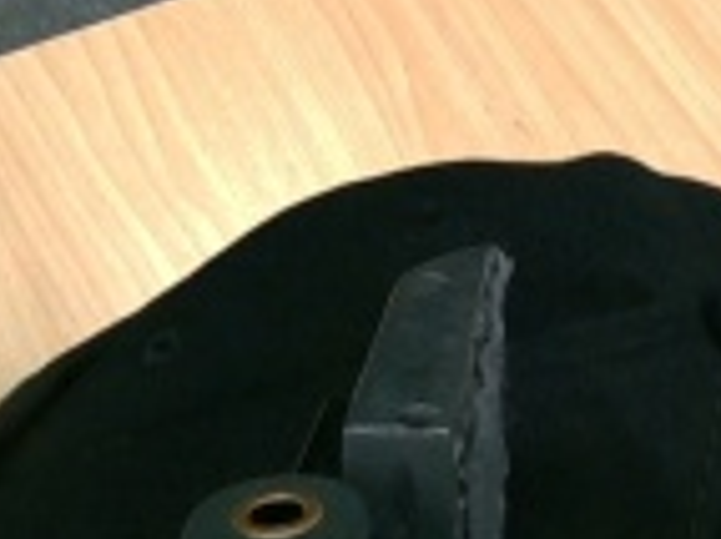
Q1. Camera distance of the spot at pixel x=330, y=133?
[1] 92.0 centimeters
[2] 47.8 centimeters
A1. [2] 47.8 centimeters

Q2. What distance separates the cap at x=607, y=234 from the camera?
[1] 6.5 centimeters
[2] 16.9 centimeters
[3] 10.5 centimeters
A2. [2] 16.9 centimeters

Q3. So how far away from us is the spot at pixel x=330, y=511 in this picture?
[1] 7.0 centimeters
[2] 5.0 centimeters
[3] 3.5 centimeters
[4] 2.5 centimeters
A3. [1] 7.0 centimeters

Q4. How far into the scene is the spot at pixel x=390, y=239, counting from the camera?
[1] 9.9 centimeters
[2] 18.7 centimeters
A4. [2] 18.7 centimeters

Q5. From this vantage point, how far off is the spot at pixel x=320, y=7?
[1] 24.5 centimeters
[2] 51.0 centimeters
A5. [2] 51.0 centimeters

